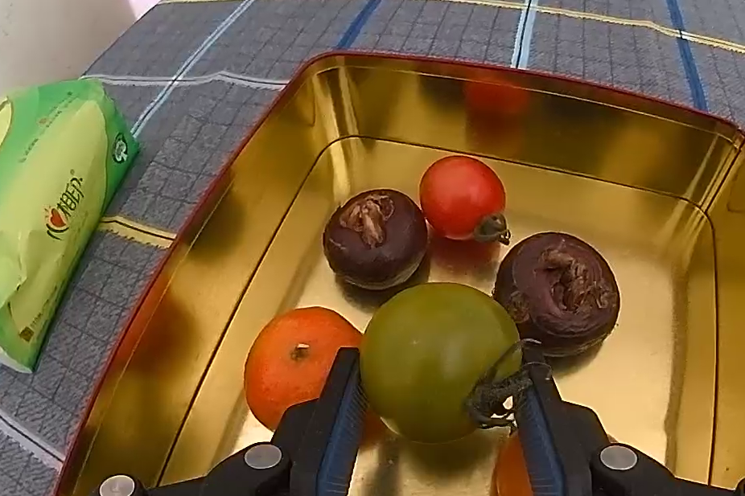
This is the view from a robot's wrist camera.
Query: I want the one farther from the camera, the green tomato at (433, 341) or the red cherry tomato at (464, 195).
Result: red cherry tomato
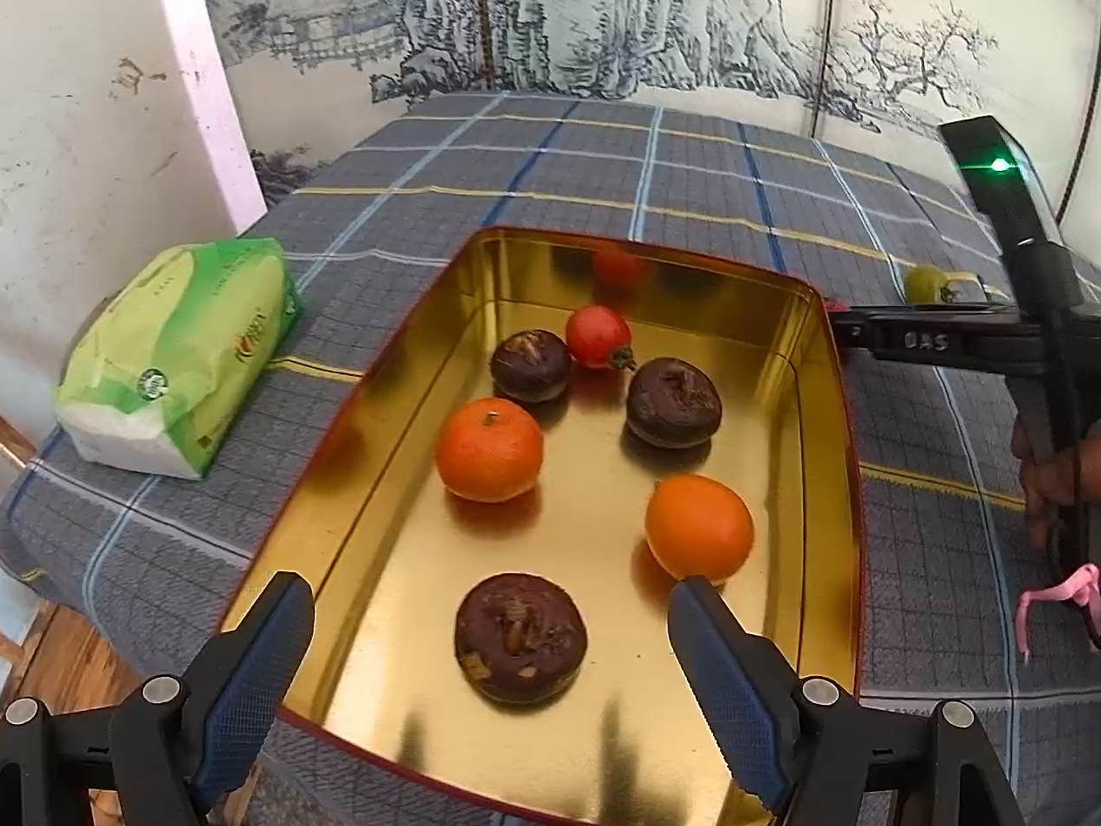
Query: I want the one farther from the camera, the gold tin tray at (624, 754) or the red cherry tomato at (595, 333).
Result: red cherry tomato
